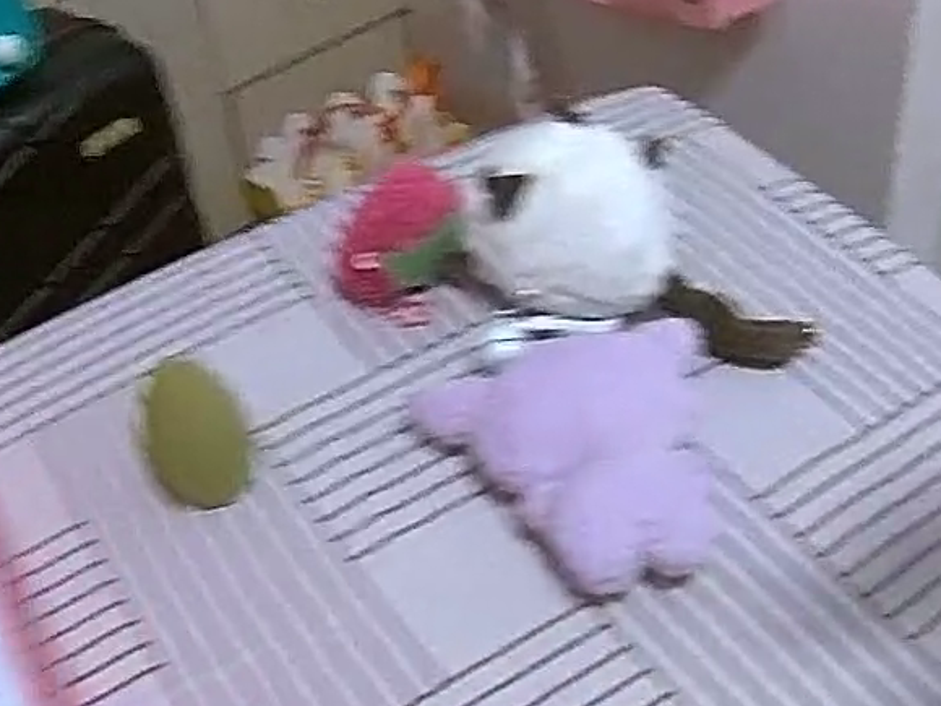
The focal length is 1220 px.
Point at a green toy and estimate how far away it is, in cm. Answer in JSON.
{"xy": [195, 432], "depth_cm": 39.1}
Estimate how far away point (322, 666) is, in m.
0.366
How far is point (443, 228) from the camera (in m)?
0.445
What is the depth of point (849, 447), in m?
0.417
